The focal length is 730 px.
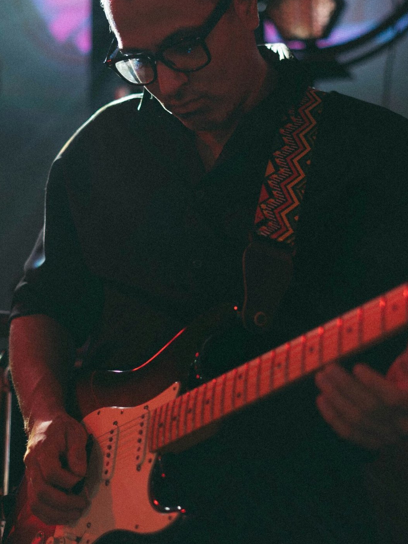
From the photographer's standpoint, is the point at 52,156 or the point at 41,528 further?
the point at 52,156

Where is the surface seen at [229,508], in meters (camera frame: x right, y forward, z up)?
(0.04, 1.16, -0.37)

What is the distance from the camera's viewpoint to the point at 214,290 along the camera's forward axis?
4.40 feet

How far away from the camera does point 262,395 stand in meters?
0.99

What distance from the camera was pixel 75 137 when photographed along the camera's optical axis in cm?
164

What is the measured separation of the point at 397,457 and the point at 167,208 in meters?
1.09

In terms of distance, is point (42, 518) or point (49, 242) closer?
point (42, 518)

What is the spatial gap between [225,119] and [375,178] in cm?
32

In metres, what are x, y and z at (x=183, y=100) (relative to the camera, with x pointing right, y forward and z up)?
(-0.04, 1.36, 0.32)

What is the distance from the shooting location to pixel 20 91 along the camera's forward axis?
3.72 metres

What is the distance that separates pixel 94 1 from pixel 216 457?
1849mm

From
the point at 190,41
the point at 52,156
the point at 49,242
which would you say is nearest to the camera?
the point at 190,41

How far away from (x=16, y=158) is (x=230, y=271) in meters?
2.60

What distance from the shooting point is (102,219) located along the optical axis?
1520mm

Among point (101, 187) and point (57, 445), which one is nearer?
point (57, 445)

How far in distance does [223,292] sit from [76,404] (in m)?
0.36

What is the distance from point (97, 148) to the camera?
1584 mm

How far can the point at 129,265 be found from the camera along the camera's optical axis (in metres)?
1.45

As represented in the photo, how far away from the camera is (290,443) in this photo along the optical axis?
1178 mm

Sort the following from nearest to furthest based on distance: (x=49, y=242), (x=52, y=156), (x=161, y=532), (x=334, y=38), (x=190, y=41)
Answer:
(x=161, y=532) < (x=190, y=41) < (x=49, y=242) < (x=334, y=38) < (x=52, y=156)

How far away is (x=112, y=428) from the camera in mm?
1285

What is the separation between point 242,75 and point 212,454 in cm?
72

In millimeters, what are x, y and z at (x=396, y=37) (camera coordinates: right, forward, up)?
(598, 2231, 728)
